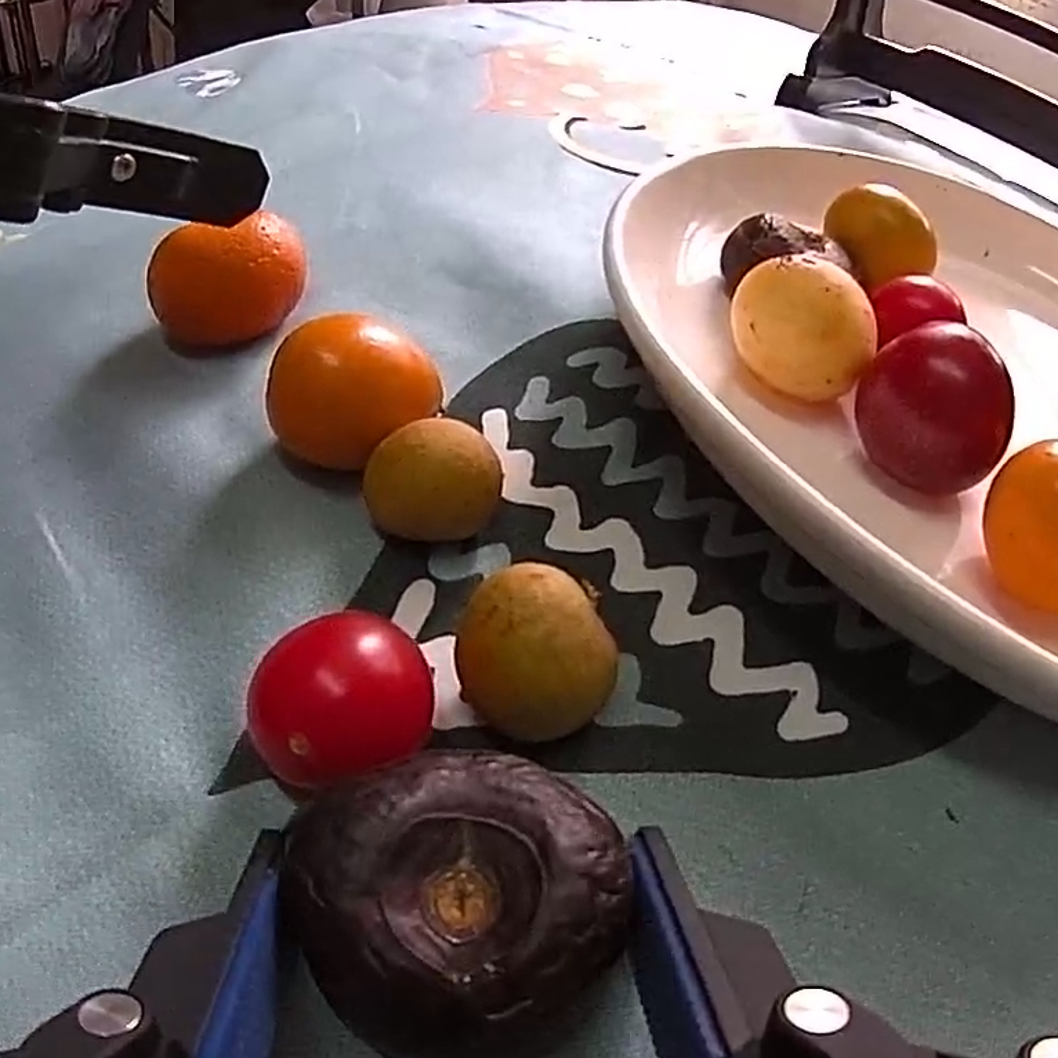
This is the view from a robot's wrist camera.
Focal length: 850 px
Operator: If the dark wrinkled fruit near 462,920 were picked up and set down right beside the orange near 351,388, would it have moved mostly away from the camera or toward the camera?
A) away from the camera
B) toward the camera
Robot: A) away from the camera
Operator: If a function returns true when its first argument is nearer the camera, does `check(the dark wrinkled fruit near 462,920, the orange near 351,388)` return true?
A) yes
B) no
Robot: A) yes
